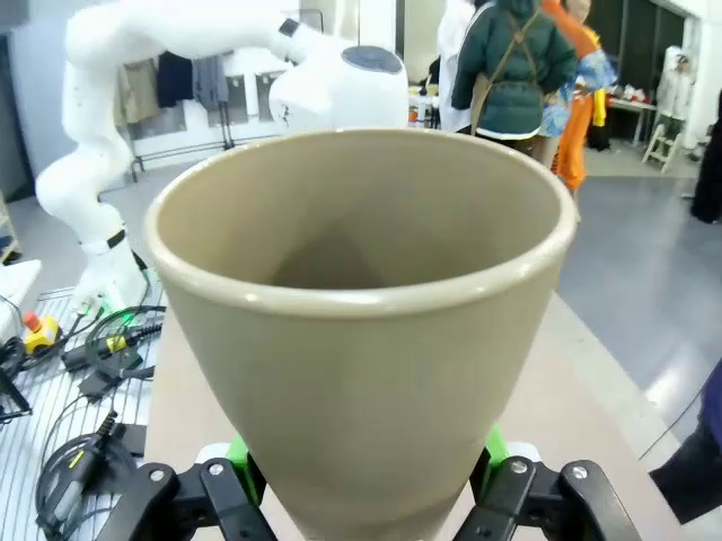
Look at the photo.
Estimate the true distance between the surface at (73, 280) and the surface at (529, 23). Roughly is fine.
~302 centimeters

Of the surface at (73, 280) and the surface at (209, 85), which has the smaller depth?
The surface at (73, 280)

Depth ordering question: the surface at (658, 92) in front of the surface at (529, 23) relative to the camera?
No

